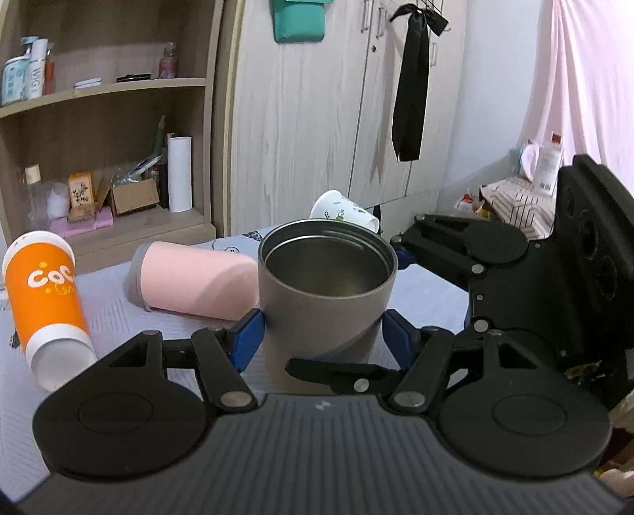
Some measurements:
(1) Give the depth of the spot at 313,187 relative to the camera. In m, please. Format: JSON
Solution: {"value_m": 0.771}
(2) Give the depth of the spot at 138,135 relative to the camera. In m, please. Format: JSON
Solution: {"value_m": 0.680}
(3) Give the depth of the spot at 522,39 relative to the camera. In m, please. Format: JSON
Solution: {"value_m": 0.858}
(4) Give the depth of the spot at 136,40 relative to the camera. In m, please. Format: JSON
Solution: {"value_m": 0.541}
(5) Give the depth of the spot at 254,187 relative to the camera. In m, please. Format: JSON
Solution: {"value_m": 0.648}
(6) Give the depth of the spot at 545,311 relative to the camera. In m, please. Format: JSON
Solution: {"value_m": 0.113}
